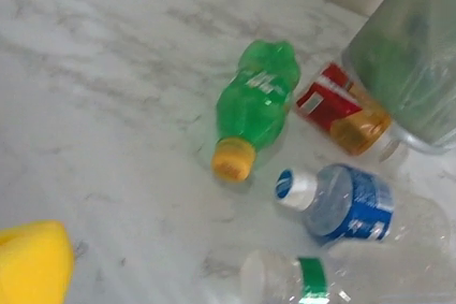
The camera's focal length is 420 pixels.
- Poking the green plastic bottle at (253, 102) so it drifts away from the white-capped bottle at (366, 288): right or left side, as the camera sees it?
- Right.
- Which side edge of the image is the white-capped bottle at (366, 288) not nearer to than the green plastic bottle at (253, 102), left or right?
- Left.
